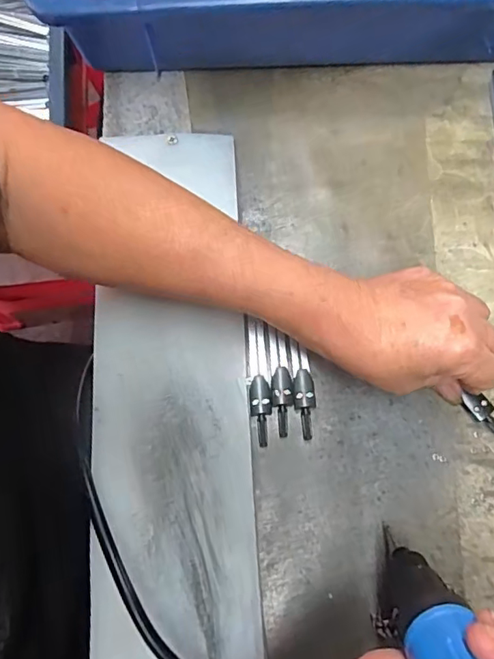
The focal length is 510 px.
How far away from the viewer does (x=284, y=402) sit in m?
0.32

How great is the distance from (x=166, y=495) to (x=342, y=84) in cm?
30.7

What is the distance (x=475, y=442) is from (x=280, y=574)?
14.1 centimetres

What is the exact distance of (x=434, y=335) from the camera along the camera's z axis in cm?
25.7

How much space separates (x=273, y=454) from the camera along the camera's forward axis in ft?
1.03

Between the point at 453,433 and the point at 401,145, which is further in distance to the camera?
the point at 401,145

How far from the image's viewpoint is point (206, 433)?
1.029 ft

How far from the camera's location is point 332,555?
0.30 metres

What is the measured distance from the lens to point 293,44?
0.34m

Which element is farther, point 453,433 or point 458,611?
point 453,433

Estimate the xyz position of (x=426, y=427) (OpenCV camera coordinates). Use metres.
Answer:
(0.114, 0.060, 0.315)

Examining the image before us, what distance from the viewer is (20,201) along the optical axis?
0.26m

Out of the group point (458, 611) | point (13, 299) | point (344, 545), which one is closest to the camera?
point (458, 611)

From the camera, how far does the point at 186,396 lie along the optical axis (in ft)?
1.04

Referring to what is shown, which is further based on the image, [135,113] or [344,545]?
[135,113]

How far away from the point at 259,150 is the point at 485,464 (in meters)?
0.26

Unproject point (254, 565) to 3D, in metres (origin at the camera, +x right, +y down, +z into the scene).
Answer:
(0.006, 0.131, 0.298)

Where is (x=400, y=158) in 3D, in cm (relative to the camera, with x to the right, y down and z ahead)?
(11.2, -12.5, 35.1)

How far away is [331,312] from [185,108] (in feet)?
0.66

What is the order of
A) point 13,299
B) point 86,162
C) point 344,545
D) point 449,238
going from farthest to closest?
point 13,299 → point 449,238 → point 344,545 → point 86,162

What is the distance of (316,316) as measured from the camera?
0.27m

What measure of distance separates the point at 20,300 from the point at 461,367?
0.77 metres

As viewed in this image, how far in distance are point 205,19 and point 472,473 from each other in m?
0.33
